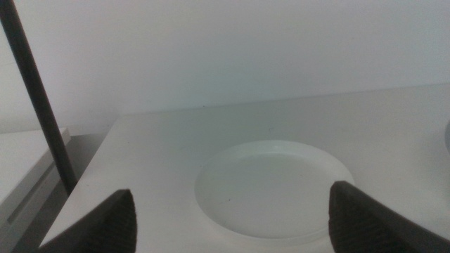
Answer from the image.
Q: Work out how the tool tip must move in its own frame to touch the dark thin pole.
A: Left by 24.1 centimetres, then up by 4.6 centimetres, then forward by 27.6 centimetres.
